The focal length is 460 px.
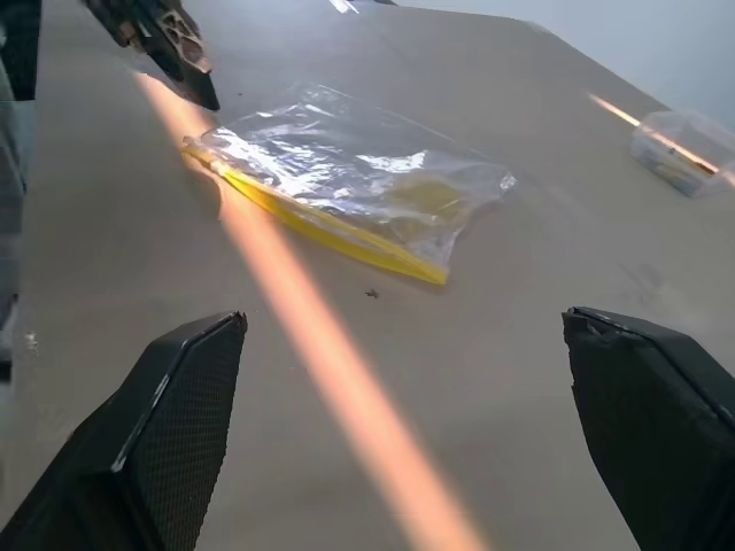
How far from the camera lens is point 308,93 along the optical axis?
17.11 inches

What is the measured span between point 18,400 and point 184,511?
0.567 ft

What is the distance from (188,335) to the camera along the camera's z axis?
0.077 metres

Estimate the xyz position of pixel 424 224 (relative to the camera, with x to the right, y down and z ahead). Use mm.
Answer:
(46, -37, 330)

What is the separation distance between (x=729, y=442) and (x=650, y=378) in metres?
0.014

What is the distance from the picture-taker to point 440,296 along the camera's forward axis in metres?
0.283

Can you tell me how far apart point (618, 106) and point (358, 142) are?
49.0cm

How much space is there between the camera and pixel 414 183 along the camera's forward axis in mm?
361

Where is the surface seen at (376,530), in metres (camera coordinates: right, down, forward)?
(0.006, 0.102, 0.179)

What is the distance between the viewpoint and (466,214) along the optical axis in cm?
35.0

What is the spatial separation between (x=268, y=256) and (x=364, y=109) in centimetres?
22.4

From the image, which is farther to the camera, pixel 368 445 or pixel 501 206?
pixel 501 206

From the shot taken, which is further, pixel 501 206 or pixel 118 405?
pixel 501 206

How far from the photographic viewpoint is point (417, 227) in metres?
0.325

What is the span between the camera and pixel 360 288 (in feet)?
0.903

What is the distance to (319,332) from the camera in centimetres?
24.6

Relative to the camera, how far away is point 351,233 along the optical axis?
0.992 feet

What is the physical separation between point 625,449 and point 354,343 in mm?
177

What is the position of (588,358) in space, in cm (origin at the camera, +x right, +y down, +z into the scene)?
(4.5, 1.6, 8.8)

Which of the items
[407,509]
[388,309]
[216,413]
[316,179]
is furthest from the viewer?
[316,179]

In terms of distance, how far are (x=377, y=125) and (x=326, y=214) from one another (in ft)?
0.474

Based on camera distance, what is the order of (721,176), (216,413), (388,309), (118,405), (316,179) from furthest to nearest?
1. (721,176)
2. (316,179)
3. (388,309)
4. (216,413)
5. (118,405)

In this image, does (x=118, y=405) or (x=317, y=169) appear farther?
(x=317, y=169)
